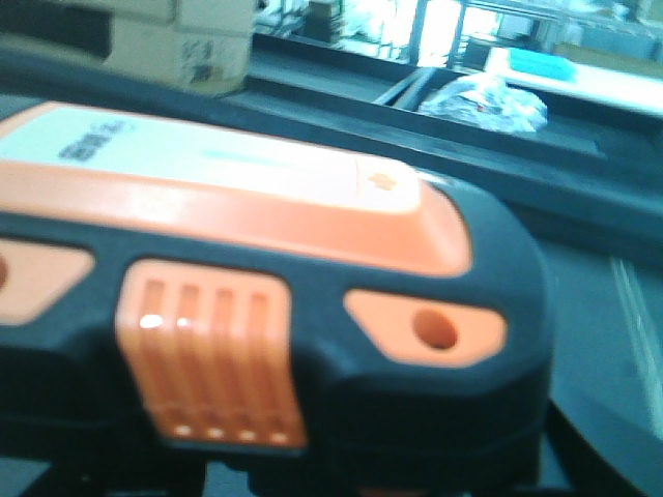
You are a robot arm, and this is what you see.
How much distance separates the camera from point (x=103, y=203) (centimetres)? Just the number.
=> 6.7
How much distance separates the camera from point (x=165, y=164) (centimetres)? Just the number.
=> 7.9
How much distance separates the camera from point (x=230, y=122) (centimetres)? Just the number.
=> 78.7
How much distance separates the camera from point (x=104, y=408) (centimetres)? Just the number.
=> 6.2
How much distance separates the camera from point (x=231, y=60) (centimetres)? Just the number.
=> 100.4
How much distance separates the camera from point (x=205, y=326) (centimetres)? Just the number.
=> 5.8
